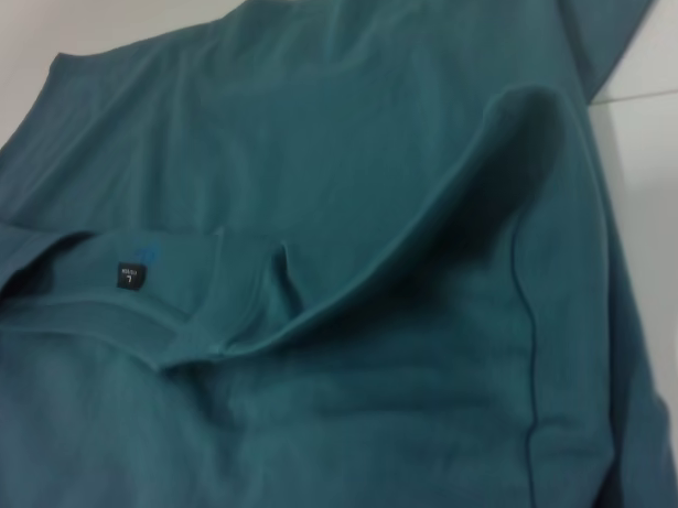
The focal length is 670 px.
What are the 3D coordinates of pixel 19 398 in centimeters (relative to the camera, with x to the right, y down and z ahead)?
(-16.7, 7.6, 35.5)

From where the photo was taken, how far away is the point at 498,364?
0.812 feet

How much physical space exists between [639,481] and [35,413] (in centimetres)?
28.1

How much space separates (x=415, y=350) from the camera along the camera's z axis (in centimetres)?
26.5

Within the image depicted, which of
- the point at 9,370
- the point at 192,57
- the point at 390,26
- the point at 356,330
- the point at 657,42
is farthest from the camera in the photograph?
the point at 192,57

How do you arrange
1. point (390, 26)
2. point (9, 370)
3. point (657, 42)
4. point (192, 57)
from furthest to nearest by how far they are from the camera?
point (192, 57), point (390, 26), point (9, 370), point (657, 42)

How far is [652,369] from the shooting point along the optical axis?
22.8cm

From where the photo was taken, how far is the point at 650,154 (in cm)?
28.7

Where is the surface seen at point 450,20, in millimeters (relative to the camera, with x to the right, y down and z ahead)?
(68, -143, 410)

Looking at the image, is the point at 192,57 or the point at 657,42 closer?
the point at 657,42

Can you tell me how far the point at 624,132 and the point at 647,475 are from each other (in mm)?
159

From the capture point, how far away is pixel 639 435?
214 mm

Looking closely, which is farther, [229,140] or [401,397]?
[229,140]

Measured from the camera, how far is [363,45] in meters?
0.436

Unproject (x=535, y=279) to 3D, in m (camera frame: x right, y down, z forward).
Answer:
(0.076, 0.010, 0.259)

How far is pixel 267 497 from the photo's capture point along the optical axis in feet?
0.803

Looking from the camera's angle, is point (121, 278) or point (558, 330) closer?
point (558, 330)

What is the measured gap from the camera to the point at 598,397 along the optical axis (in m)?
0.223

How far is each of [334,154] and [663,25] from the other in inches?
7.09

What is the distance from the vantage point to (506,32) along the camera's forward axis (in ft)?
1.250

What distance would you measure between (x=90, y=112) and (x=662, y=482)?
19.40 inches

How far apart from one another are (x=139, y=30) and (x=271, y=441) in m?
0.491

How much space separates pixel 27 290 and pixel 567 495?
33.3cm
